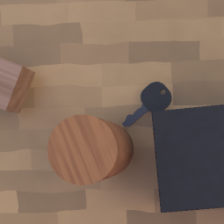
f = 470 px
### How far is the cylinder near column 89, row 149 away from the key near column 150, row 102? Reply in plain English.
The distance is about 0.090 m.

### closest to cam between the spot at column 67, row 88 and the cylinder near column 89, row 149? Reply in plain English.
the cylinder near column 89, row 149

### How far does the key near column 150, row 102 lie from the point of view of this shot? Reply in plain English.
0.346 m.

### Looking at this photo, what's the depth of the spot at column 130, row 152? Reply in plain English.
Around 0.330 m.

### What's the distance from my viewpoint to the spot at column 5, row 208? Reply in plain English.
0.361 m.

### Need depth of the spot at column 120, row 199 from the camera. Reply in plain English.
Roughly 0.347 m.

